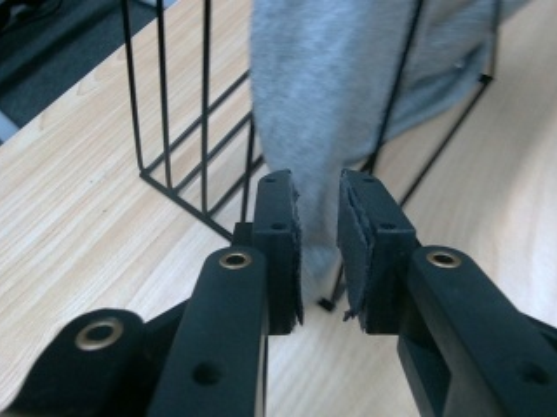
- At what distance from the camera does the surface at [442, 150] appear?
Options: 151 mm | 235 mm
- 235 mm
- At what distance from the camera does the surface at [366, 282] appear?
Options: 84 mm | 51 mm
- 84 mm
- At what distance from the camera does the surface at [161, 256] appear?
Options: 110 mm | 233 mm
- 233 mm
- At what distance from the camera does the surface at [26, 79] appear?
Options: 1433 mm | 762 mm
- 1433 mm
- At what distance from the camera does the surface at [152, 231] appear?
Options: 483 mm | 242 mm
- 242 mm
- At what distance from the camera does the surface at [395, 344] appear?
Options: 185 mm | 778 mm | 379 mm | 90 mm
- 185 mm
